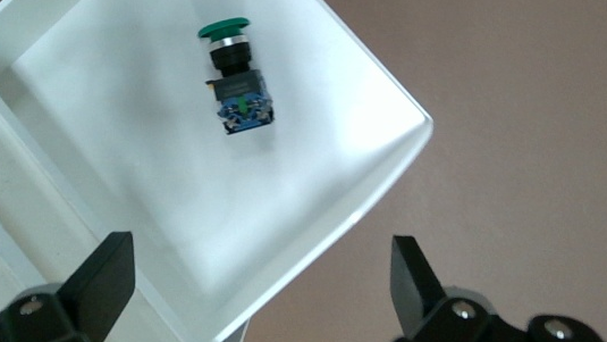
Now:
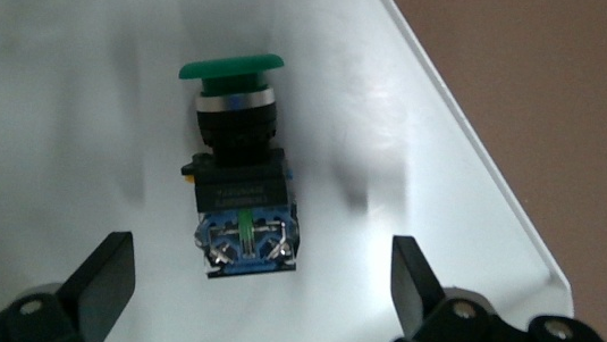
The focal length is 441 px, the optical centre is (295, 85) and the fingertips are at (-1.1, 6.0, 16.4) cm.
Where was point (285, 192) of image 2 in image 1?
[259, 84]
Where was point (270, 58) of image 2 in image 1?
[241, 19]
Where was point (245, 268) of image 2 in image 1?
[245, 126]
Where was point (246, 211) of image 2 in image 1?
[241, 97]
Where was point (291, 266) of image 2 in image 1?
[270, 122]
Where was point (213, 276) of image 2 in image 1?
[230, 133]
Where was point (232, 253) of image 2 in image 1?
[237, 121]
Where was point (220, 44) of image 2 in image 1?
[217, 21]
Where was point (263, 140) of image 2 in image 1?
[244, 60]
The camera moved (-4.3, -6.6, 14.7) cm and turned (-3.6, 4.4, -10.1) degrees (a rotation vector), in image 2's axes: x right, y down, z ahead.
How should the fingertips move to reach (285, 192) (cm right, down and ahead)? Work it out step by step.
Match in image 1: (259, 84)
Lens distortion: small
Corrected for the turn = (259, 84) rotated by (3.6, -4.4, 10.1) degrees = (228, 47)
Disparity in y = 47 − 192 = -145 px
Pixels from centre = 47 − 85 = -38 px
Depth = (focal length × move down − pixels from centre × move ahead) / disparity = (441 × (-6.6) − (-38) × 14.7) / (-145) = (-2910.6 − (-558.6)) / (-145) = -2352 / (-145) = 16.2 cm
Right of the camera = (x − centre x) × depth / focal length = (285 − 295) × 16.2 / 441 = -0.4 cm
Down from the camera = (y − centre y) × depth / focal length = (192 − 85) × 16.2 / 441 = 3.9 cm
Offset = (right, down, depth) − fingertips = (-0.4, 3.9, 16.2) − (-1.1, 6.0, 16.4) = (0.7, -2.1, -0.2) cm
If I closed now, would that point be between the fingertips? no
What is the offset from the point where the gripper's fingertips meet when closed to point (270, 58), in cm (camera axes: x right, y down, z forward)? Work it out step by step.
Match in image 1: (241, 19)
Lens distortion: small
Corrected for the turn = (241, 19) rotated by (3.6, -4.4, 10.1) degrees = (221, -22)
Disparity in y = -22 − 58 = -80 px
Pixels from centre = -22 − 85 = -107 px
Depth = (focal length × move down − pixels from centre × move ahead) / disparity = (441 × (-6.6) − (-107) × 14.7) / (-80) = (-2910.6 − (-1572.9)) / (-80) = -1337.7 / (-80) = 16.7 cm
Right of the camera = (x − centre x) × depth / focal length = (270 − 295) × 16.7 / 441 = -0.9 cm
Down from the camera = (y − centre y) × depth / focal length = (58 − 85) × 16.7 / 441 = -1.0 cm
Offset = (right, down, depth) − fingertips = (-0.9, -1.0, 16.7) − (-1.1, 6.0, 16.4) = (0.2, -7.0, 0.3) cm
If I closed now, would that point be between the fingertips? no
